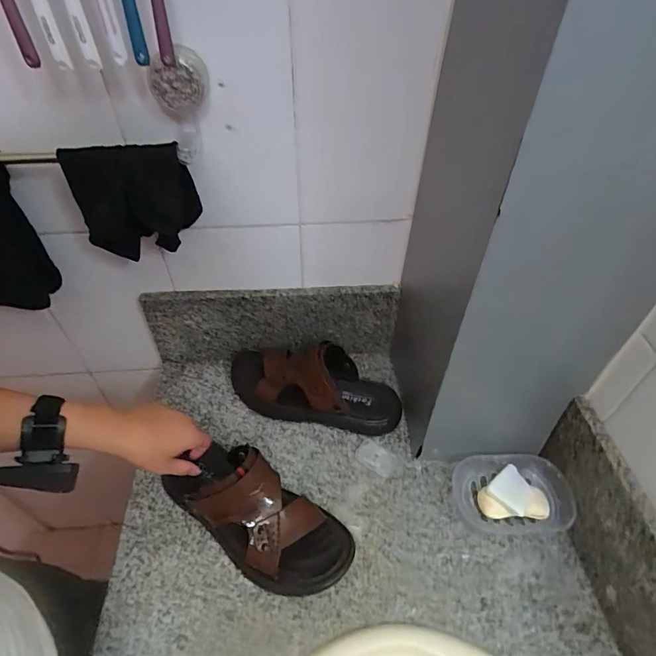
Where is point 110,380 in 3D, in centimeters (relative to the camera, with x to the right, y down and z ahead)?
(-40.0, 9.6, 77.8)

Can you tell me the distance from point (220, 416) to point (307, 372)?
0.160 meters

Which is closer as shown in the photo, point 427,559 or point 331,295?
point 427,559

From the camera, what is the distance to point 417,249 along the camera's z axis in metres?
0.663

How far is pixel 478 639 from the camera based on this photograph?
19.11 inches

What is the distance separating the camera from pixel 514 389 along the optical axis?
1.973 feet

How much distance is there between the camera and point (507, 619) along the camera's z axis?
1.635 ft

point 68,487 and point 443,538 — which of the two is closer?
point 68,487

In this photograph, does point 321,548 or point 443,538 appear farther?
point 443,538

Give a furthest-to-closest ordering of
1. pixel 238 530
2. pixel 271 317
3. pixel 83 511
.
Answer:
1. pixel 83 511
2. pixel 271 317
3. pixel 238 530

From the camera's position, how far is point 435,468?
0.626 m

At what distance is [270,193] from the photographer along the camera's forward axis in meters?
0.561

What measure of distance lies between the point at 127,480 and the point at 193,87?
1.231 m

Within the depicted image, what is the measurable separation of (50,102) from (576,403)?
0.709 m

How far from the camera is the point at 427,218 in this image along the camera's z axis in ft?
1.914

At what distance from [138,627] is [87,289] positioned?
45.3 centimetres

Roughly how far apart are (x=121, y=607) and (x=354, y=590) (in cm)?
27.5

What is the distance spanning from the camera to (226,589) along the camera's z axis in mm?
510

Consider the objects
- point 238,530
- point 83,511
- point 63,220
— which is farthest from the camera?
point 83,511

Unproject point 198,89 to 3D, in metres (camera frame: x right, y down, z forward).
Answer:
(-0.132, -0.243, 0.430)

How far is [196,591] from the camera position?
0.509 metres

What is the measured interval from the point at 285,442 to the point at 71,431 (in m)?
0.300

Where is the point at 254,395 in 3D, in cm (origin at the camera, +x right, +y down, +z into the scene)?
(-11.9, 10.9, 68.4)
